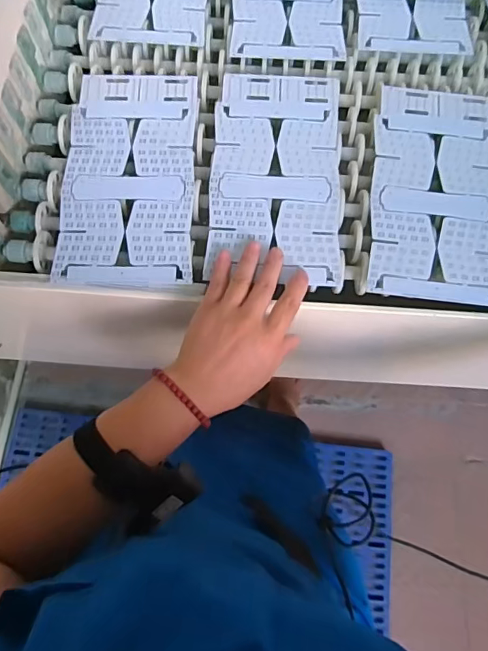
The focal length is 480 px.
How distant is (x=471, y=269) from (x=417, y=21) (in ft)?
1.04

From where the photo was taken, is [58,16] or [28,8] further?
[58,16]

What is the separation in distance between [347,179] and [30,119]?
1.133 feet

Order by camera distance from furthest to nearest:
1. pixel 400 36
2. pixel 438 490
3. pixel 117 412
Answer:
pixel 438 490
pixel 400 36
pixel 117 412

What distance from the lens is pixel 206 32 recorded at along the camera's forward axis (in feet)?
1.80

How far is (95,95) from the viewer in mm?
512

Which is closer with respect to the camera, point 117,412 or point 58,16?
point 117,412

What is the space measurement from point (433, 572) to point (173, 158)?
1.24 meters

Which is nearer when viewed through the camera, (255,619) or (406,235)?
(255,619)

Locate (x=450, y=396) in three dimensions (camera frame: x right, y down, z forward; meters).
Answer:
(0.602, 0.208, 1.395)

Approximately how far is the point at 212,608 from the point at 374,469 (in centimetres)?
110.0

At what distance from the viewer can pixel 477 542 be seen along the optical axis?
4.247 feet

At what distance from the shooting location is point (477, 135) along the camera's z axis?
503 mm

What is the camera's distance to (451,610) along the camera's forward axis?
120.9 cm

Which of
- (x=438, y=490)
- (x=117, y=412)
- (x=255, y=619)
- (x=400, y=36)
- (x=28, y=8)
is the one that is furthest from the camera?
(x=438, y=490)

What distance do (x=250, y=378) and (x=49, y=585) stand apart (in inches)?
7.89

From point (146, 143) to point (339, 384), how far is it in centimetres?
101.7

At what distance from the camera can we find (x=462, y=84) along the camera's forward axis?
0.54 m

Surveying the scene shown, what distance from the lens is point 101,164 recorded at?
0.48 meters

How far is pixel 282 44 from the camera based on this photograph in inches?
21.28

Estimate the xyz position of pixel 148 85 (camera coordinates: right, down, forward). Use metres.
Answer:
(-0.103, -0.259, 0.517)

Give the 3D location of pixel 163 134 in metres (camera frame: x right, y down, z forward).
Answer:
(-0.084, -0.197, 0.495)

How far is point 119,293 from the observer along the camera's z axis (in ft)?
1.46
